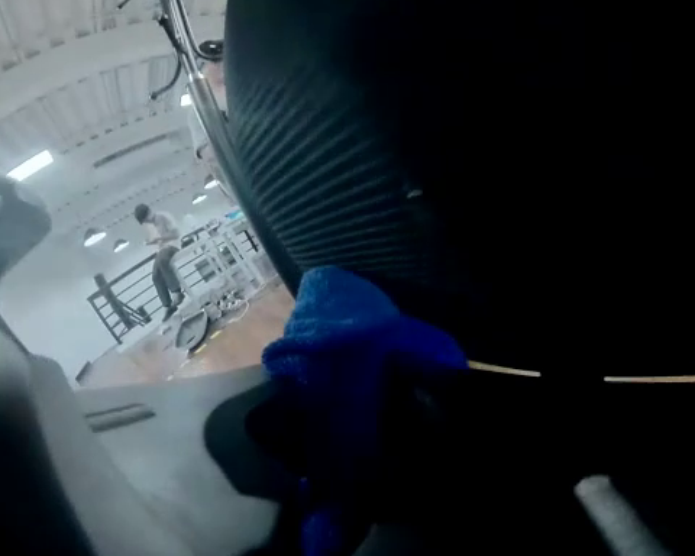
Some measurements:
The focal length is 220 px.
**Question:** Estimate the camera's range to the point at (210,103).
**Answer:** around 0.310 meters

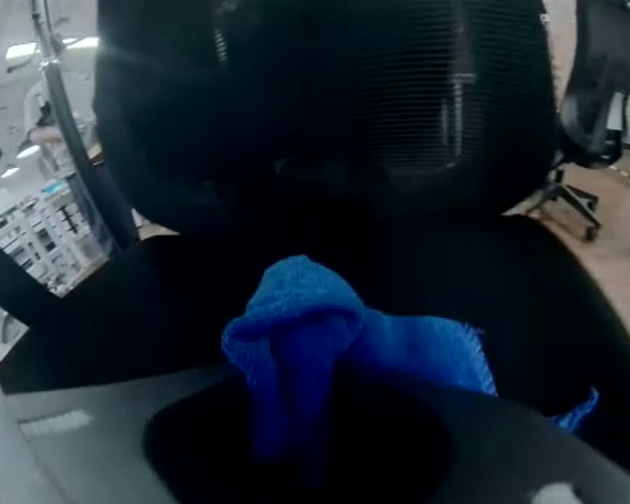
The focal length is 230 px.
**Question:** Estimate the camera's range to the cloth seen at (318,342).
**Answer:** around 0.086 meters

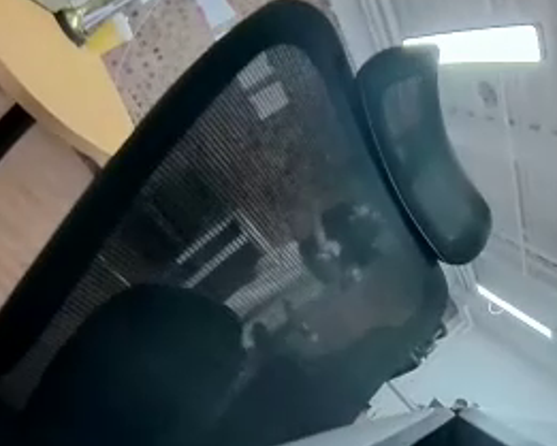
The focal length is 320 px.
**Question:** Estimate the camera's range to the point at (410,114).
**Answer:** around 0.359 meters

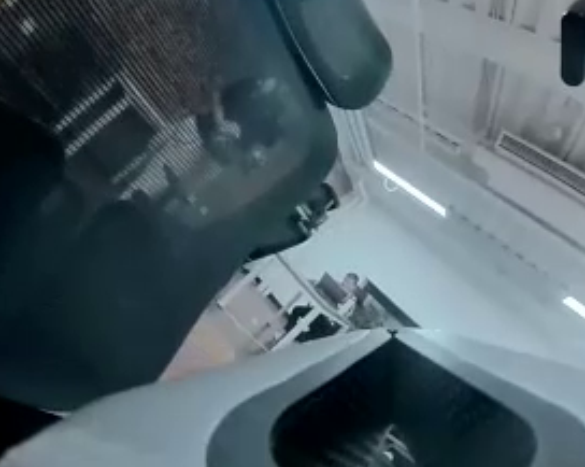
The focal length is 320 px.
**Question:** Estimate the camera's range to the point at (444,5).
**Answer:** around 1.653 meters

